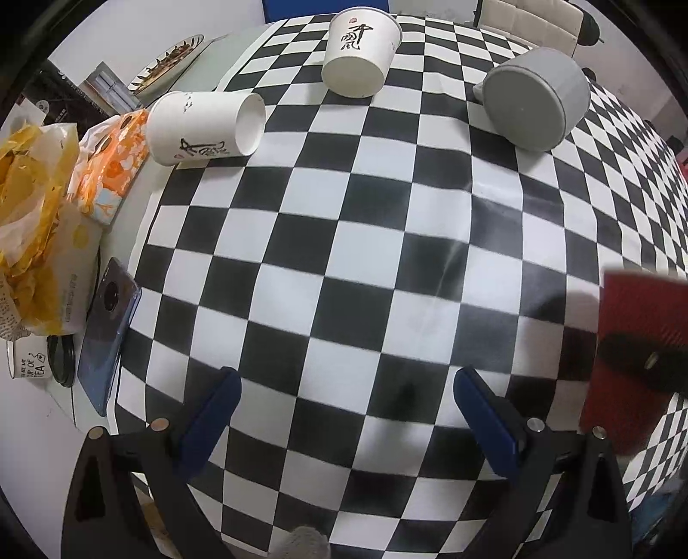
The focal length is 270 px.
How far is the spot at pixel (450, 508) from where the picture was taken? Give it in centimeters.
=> about 12.7 centimeters
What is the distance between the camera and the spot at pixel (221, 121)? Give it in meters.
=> about 0.144 meters
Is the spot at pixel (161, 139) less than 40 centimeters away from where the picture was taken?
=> yes
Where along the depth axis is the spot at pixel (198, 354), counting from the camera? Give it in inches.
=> about 6.5 inches
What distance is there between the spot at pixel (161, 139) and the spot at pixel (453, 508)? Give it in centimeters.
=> about 35.2 centimeters
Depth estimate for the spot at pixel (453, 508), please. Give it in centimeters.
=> about 12.7 centimeters
